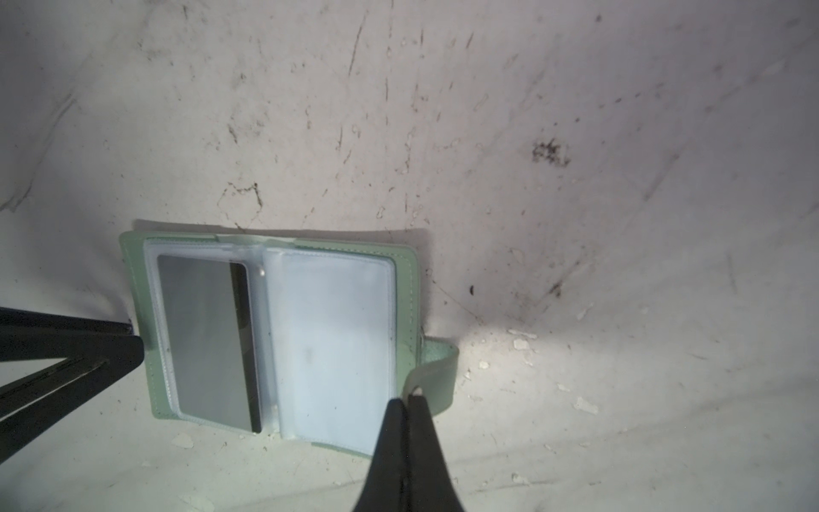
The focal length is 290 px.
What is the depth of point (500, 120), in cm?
10.6
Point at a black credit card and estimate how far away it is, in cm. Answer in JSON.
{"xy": [199, 337], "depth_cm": 15.6}
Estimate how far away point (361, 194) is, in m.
0.123
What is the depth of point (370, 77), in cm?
11.3
